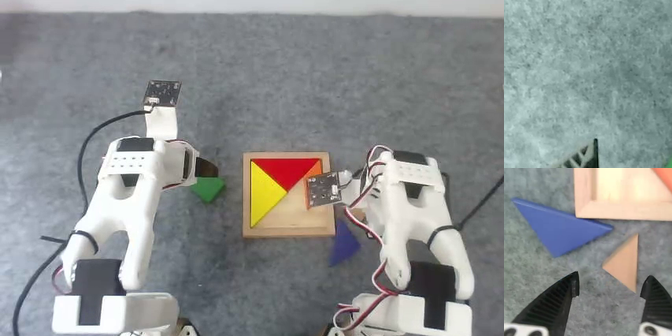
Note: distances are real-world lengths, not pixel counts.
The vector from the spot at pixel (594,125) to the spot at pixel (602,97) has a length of 0.011 metres.
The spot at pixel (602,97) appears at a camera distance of 0.132 metres.
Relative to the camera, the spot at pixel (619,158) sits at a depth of 0.134 metres.
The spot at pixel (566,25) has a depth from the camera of 0.131 metres.
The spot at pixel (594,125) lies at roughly 0.133 metres from the camera.
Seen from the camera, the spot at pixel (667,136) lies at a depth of 0.131 metres.
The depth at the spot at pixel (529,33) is 0.132 metres.
